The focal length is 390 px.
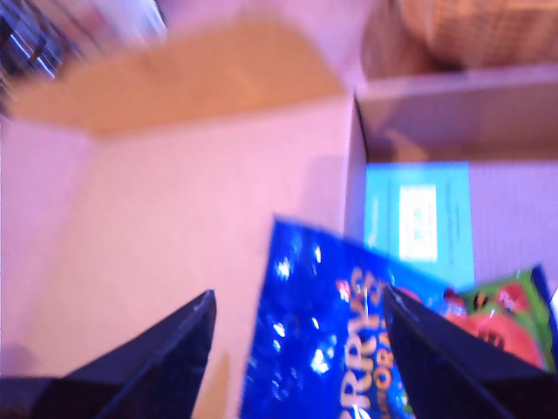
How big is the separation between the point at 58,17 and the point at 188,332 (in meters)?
0.32

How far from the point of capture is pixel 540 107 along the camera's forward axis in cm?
23.4

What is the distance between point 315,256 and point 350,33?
237mm

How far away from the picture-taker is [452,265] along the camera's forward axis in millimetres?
240

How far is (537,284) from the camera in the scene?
21.3 centimetres

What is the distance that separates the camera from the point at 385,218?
0.866 feet

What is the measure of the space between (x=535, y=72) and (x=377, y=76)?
0.397 feet

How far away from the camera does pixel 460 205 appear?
0.833 feet

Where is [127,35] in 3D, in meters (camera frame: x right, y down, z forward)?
(-0.138, -0.157, 0.349)

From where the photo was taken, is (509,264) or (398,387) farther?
(509,264)

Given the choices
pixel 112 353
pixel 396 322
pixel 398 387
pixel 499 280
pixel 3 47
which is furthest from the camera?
pixel 3 47

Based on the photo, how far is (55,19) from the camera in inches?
12.51

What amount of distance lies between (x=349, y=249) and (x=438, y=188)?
0.337ft

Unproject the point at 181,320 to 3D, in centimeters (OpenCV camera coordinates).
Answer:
(-2.8, 2.9, 10.7)

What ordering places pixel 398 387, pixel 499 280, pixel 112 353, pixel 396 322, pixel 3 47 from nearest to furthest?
pixel 112 353, pixel 396 322, pixel 398 387, pixel 499 280, pixel 3 47

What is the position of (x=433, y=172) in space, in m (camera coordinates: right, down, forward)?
(0.101, -0.028, 0.269)

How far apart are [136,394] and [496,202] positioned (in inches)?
9.37

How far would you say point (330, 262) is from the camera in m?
0.19

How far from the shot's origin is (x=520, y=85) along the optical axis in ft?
0.73

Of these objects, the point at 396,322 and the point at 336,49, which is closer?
the point at 396,322

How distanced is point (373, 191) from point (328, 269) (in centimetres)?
10.4

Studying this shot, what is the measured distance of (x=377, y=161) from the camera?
28.6cm

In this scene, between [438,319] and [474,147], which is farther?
[474,147]
